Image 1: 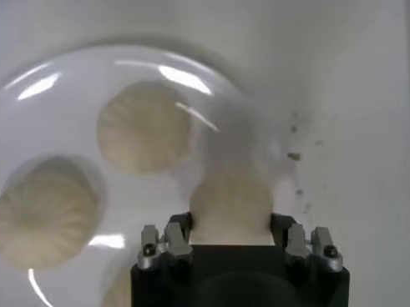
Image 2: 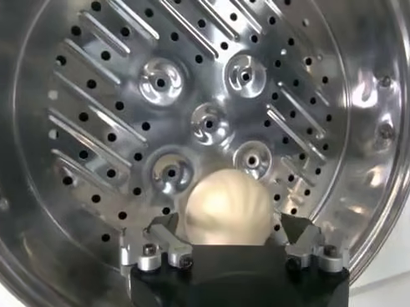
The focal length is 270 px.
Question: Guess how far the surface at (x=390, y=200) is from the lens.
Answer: 20.1 cm or so.

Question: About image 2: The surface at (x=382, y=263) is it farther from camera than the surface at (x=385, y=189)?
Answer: yes

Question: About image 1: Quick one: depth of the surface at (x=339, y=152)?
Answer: 34.5 cm or so.

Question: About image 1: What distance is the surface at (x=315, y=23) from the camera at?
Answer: Approximately 36.2 cm.

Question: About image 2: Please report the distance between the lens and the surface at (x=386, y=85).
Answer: Maybe 21.5 cm.

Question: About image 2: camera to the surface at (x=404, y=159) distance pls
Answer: Estimated at 20.3 cm.

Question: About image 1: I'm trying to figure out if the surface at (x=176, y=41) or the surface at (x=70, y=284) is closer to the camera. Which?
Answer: The nearer one is the surface at (x=70, y=284).

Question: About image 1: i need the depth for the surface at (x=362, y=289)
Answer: Somewhere near 33.3 cm.

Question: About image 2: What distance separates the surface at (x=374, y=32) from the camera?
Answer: The camera is 20.7 cm from the surface at (x=374, y=32).

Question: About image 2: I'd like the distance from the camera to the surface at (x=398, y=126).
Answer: I'd say 20.9 cm.

